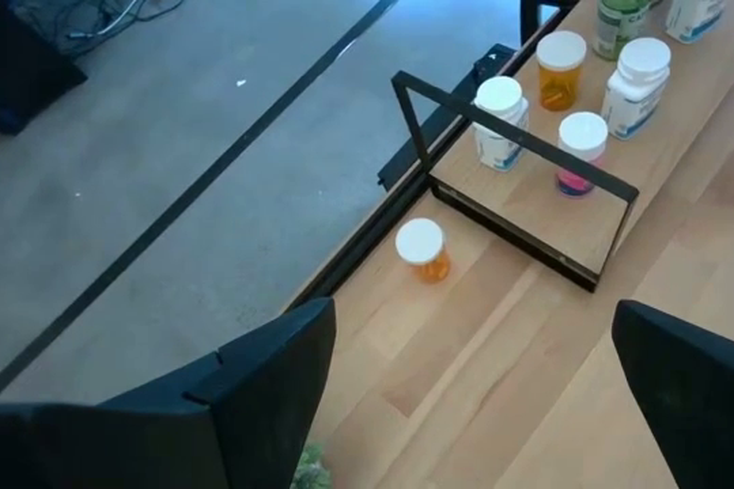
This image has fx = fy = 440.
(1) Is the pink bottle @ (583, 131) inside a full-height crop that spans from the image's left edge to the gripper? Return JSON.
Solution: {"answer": "no"}
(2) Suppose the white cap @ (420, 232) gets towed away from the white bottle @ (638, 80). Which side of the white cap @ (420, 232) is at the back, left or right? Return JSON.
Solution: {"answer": "right"}
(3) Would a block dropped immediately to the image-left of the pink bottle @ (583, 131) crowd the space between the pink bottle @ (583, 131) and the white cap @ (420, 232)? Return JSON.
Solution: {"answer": "yes"}
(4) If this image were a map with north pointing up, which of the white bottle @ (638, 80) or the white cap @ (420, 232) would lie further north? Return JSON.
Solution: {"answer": "the white bottle"}
